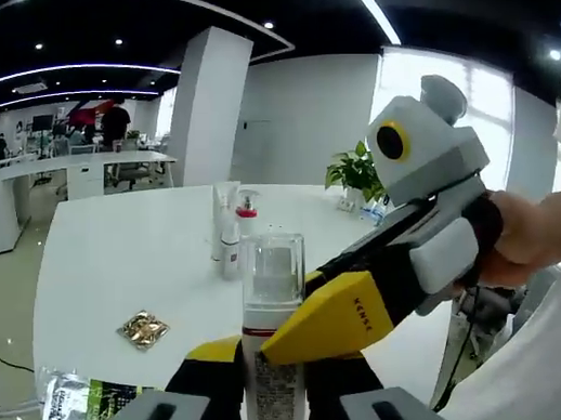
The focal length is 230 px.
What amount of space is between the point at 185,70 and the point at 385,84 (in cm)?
254.9

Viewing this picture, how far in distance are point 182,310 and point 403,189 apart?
345mm

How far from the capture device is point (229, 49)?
2.372 metres

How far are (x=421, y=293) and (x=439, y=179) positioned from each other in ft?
0.245

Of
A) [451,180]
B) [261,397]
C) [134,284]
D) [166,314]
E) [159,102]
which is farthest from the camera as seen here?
[159,102]

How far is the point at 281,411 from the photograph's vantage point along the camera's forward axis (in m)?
0.076

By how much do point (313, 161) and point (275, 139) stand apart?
739mm

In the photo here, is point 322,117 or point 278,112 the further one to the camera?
point 278,112

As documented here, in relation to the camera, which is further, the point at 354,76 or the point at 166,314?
the point at 354,76

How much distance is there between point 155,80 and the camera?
4.518 m

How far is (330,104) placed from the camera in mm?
2731

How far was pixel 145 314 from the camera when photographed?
0.282 meters

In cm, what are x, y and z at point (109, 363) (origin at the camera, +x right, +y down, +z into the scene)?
(-21.5, 18.7, 17.8)

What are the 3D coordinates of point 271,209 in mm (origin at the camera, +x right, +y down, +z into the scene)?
(-38, -2, 947)

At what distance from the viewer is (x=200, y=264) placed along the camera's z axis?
45.7cm

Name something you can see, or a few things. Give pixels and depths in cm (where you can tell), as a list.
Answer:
- gold foil packet [144, 329]: 25.4 cm
- half-cropped sachet [77, 405]
- white table [131, 262]: 40.0 cm
- pump bottle [275, 408]: 7.6 cm

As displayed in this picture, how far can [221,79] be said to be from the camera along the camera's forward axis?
2.488 meters

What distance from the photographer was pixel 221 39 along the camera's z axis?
2.242 meters
